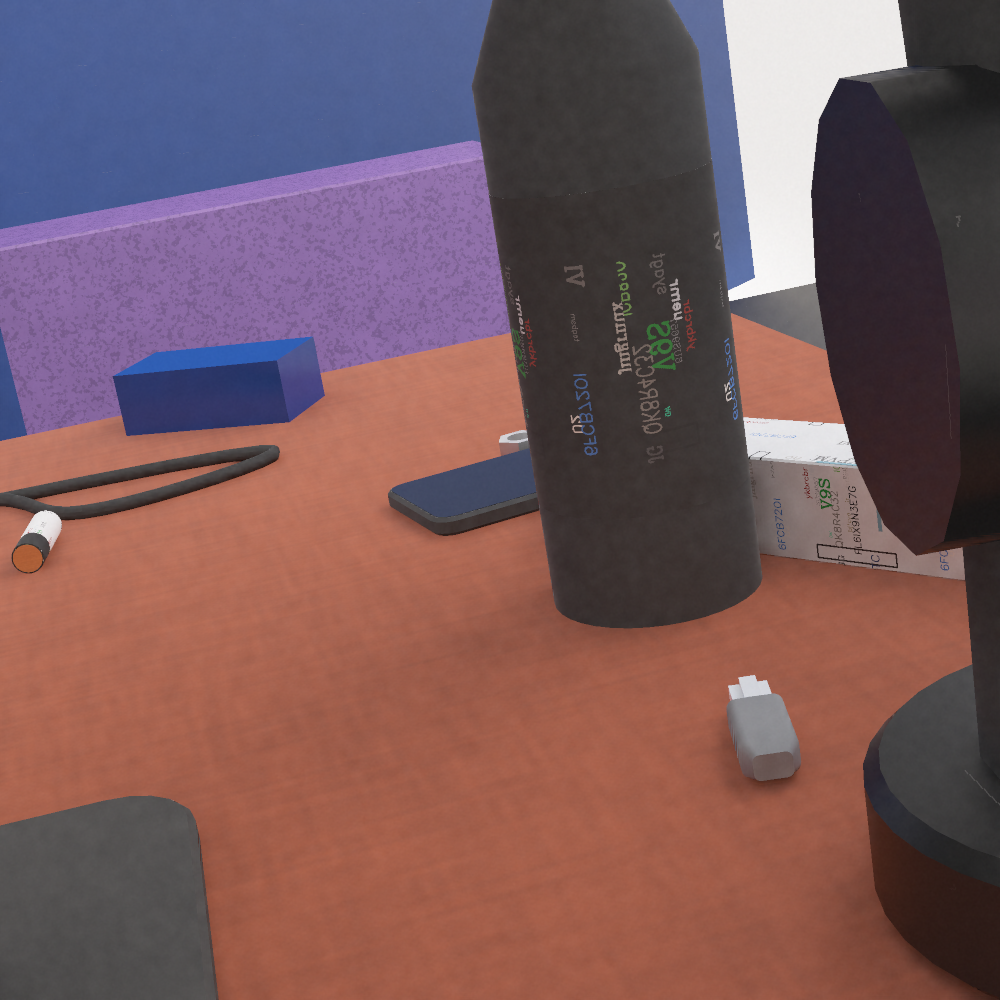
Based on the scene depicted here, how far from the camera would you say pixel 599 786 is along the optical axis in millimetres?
486

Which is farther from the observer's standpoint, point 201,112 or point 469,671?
point 201,112

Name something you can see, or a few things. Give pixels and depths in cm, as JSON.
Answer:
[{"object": "battery", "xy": [36, 542], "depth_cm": 76.6}, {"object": "plug", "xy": [762, 731], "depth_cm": 47.6}]

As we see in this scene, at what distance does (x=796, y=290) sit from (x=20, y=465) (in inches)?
191.86

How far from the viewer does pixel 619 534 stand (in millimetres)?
584

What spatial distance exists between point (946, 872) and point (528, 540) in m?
0.35

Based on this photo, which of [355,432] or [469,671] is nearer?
[469,671]

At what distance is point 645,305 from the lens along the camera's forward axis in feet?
1.83

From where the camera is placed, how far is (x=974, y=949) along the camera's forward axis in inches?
14.18

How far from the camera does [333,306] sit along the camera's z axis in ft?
8.41

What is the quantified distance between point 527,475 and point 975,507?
1.440 ft

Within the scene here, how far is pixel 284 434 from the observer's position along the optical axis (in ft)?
3.07

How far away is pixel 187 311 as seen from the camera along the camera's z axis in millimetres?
2510

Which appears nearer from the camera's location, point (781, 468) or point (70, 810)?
point (70, 810)

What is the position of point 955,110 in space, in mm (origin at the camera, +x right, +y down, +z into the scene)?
(84, -72, 320)

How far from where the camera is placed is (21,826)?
49.8 cm

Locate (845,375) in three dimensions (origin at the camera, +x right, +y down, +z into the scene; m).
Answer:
(0.078, -0.028, 0.390)

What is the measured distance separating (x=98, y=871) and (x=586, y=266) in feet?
0.79
